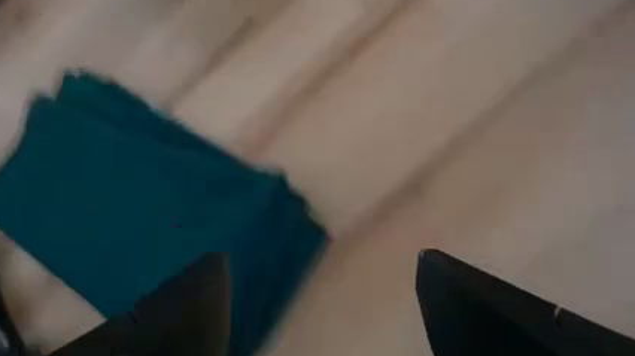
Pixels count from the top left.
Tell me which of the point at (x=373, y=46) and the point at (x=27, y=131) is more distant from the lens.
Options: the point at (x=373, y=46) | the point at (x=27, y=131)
the point at (x=27, y=131)
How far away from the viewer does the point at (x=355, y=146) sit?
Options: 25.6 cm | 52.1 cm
25.6 cm
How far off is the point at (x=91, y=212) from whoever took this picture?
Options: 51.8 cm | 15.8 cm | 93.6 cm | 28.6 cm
28.6 cm
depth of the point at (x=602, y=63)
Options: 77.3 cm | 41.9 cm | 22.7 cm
22.7 cm
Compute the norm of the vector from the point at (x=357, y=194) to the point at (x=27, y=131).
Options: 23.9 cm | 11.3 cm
23.9 cm
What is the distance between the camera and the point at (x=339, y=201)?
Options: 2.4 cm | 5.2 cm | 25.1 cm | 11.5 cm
25.1 cm
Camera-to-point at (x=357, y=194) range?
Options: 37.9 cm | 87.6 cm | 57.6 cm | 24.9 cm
24.9 cm
